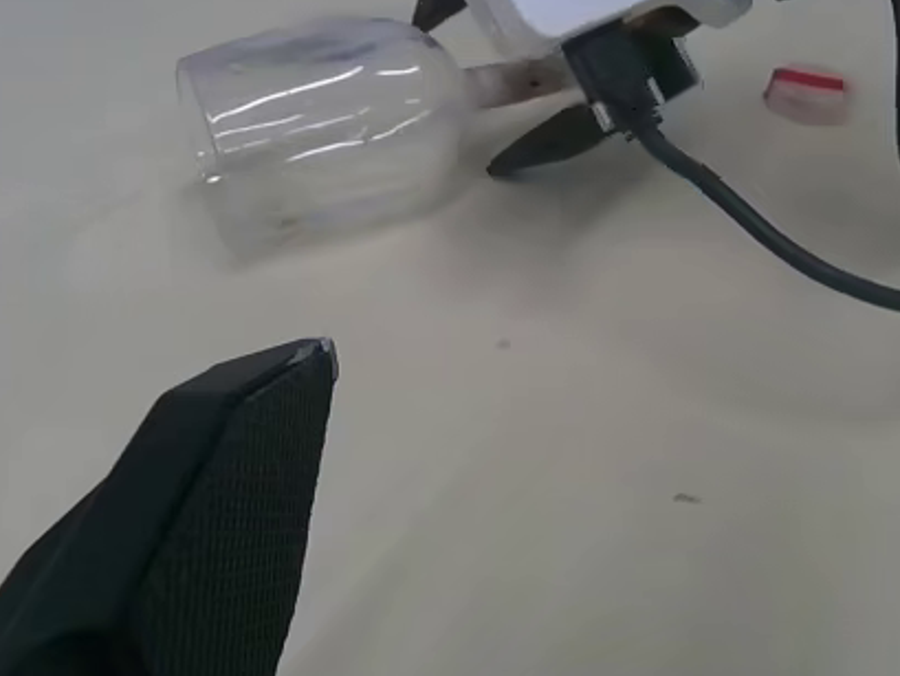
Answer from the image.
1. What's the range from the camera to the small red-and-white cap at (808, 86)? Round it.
I'd say 40 cm.
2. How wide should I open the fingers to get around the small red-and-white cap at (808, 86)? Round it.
Close to 4 cm.
